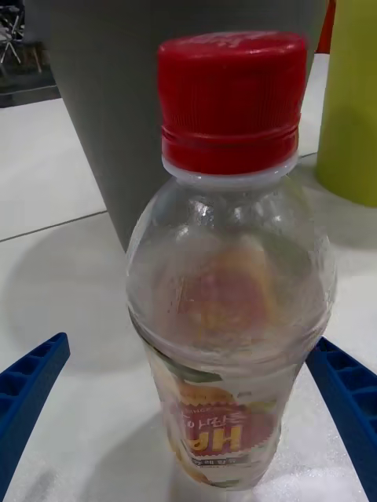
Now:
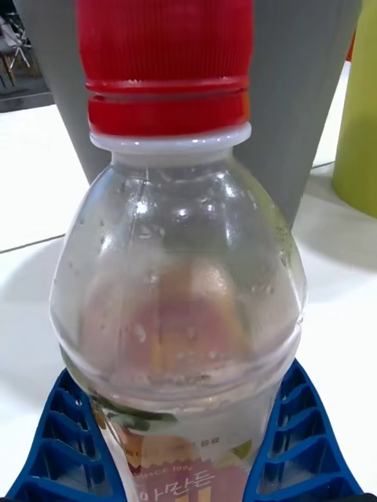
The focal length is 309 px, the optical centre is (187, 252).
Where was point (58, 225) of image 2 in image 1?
[58, 214]
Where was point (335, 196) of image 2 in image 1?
[319, 184]
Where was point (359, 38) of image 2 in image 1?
[336, 36]
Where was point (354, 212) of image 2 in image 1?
[336, 198]
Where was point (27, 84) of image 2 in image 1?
[19, 79]
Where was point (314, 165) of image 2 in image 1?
[300, 155]
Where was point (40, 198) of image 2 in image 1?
[40, 189]
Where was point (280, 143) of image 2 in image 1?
hidden
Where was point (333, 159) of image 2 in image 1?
[318, 150]
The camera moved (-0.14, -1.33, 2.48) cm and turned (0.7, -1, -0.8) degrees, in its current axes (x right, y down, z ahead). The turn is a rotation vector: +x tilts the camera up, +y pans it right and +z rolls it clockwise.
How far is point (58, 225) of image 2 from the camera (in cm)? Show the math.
Match in image 1: (58, 214)
Lens distortion: small
With the camera's turn undone = (58, 214) rotated by (-0.7, 1, 0.8) degrees = (65, 216)
Disparity in y = 216 - 225 = -9 px, too small to triangulate
Depth ≈ 37.3 cm
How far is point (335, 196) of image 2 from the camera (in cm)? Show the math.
Match in image 1: (319, 184)
Lens distortion: small
With the camera's turn undone = (319, 184) rotated by (-0.7, 1, 0.8) degrees = (326, 189)
Disparity in x = 326 - 335 = -9 px, too small to triangulate
Depth ≈ 38.4 cm
